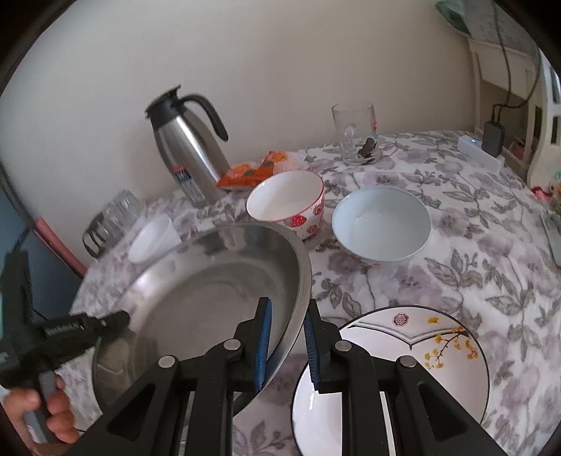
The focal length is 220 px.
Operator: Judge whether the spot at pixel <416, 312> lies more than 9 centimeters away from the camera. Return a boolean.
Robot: true
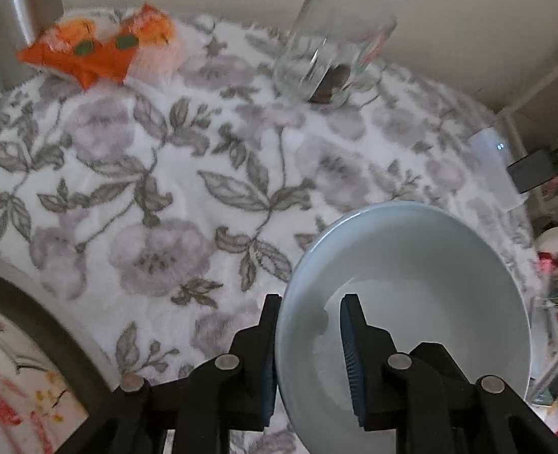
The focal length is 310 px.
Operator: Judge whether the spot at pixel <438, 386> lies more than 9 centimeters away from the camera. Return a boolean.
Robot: false
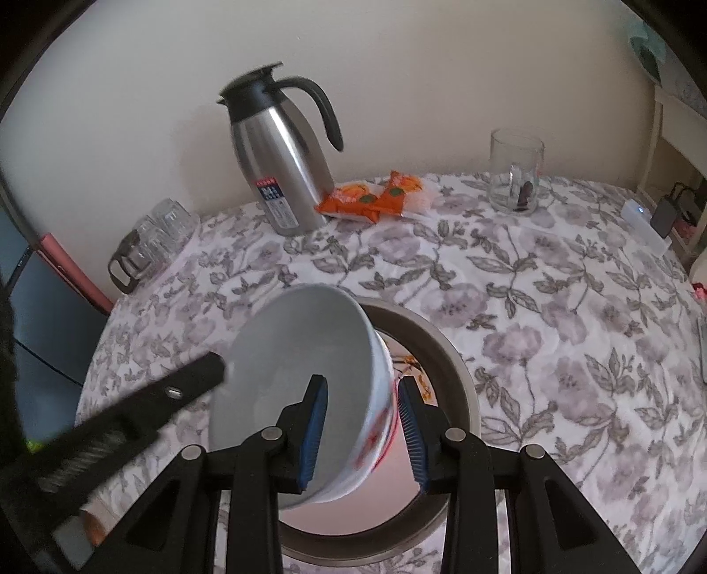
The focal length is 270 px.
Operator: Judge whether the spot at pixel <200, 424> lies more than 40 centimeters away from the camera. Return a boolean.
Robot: false
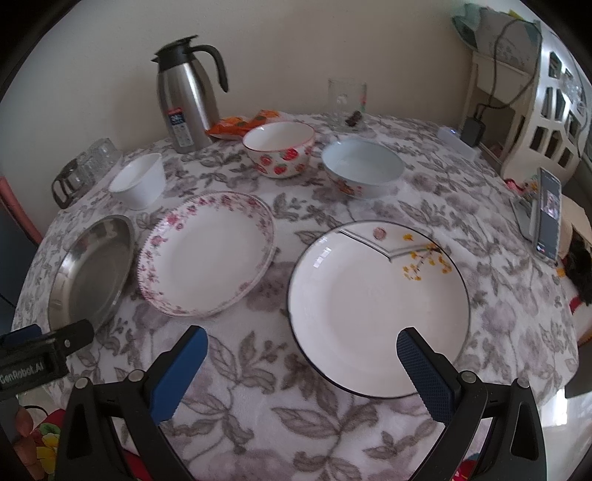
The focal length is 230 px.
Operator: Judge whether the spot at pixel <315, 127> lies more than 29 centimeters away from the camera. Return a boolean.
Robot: true
